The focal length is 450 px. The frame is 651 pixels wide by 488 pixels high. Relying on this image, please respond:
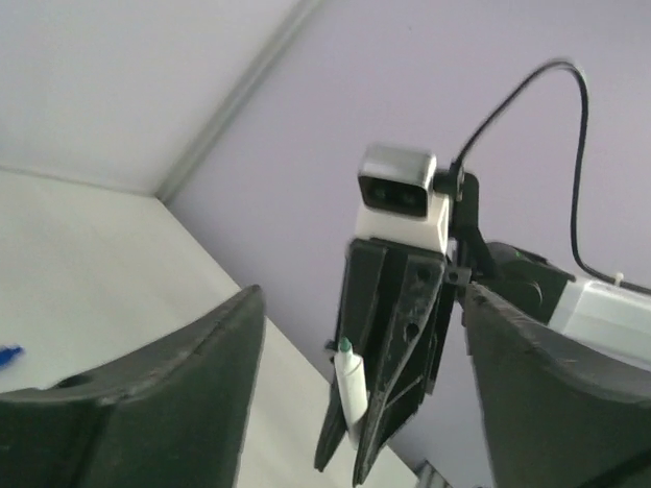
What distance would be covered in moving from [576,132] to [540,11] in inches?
8.69

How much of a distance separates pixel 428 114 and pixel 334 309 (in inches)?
15.52

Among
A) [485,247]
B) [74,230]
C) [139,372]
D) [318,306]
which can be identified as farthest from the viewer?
[318,306]

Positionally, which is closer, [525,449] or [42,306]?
[525,449]

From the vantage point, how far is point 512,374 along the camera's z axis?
98mm

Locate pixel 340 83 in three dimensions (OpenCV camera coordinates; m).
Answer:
(0.030, -0.304, 0.850)

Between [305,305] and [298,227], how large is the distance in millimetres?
147

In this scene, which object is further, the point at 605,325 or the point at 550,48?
the point at 550,48

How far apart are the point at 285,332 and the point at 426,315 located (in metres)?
0.64

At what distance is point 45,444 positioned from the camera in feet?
0.18

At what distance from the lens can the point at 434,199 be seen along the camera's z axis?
10.55 inches

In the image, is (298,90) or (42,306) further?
(298,90)

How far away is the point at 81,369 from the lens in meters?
0.46

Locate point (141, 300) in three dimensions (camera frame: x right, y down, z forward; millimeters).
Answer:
(-240, 75, 612)

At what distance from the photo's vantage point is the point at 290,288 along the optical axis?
0.86m

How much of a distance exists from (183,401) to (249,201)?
2.724 ft

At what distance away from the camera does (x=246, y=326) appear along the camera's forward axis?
0.431 ft

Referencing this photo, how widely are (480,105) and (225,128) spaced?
0.50 meters

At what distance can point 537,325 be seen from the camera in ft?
0.34

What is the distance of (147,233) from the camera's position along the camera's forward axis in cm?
77.1

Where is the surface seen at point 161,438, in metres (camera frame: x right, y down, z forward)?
(-0.028, 0.034, 0.080)

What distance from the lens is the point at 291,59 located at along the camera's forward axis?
0.89m

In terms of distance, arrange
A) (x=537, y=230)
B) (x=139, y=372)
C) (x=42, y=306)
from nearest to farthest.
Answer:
(x=139, y=372), (x=42, y=306), (x=537, y=230)
